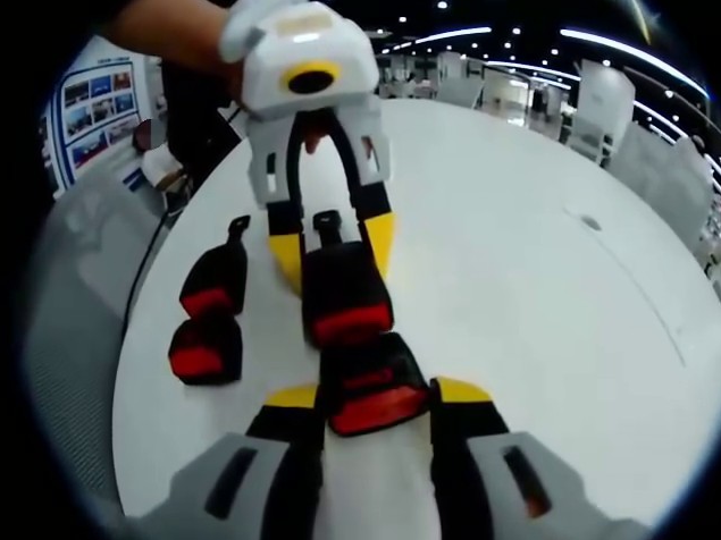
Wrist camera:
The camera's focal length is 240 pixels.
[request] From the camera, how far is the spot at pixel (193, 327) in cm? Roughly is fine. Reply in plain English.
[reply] About 13 centimetres.
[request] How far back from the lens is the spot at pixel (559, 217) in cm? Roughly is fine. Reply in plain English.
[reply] About 23 centimetres from the camera.
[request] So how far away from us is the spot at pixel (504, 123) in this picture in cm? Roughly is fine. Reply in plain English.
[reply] About 76 centimetres from the camera.
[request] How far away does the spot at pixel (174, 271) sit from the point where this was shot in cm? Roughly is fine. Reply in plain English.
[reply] Depth: 22 centimetres.
